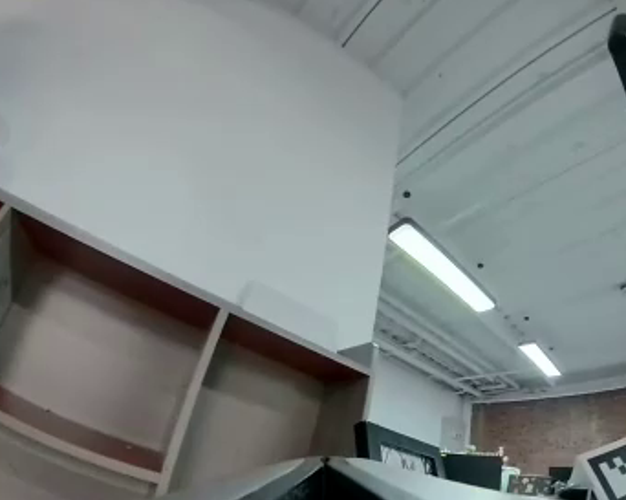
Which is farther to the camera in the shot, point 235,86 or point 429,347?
point 429,347

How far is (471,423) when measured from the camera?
13.790ft

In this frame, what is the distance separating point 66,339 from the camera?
1.001 feet

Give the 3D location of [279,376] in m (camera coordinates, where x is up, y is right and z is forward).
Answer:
(-0.219, -0.062, 0.447)

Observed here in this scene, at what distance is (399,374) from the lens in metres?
3.929

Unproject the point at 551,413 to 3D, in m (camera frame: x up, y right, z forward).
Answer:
(-2.470, 4.092, 3.171)

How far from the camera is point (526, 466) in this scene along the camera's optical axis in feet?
9.470

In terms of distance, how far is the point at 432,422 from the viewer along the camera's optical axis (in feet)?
12.546

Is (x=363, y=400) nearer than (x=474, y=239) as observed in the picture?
Yes

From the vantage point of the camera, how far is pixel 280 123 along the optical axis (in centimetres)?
77.2

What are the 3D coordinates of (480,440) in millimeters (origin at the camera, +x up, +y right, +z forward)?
(-3386, 3202, 3814)

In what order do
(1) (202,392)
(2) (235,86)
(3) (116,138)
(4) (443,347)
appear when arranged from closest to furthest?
(1) (202,392), (3) (116,138), (2) (235,86), (4) (443,347)

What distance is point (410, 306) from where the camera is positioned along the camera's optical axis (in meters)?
2.939

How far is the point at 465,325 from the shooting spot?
298.6cm

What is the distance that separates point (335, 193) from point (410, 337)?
3420 mm

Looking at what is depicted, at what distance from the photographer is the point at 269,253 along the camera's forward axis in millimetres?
552

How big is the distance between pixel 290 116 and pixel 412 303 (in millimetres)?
2607

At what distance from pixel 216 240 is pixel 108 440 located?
1.197ft

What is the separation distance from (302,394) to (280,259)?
0.269m

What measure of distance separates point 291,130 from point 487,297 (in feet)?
6.341

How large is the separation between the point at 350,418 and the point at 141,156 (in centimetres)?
60.8

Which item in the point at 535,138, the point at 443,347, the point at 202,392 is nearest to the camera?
the point at 202,392

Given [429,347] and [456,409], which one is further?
[456,409]
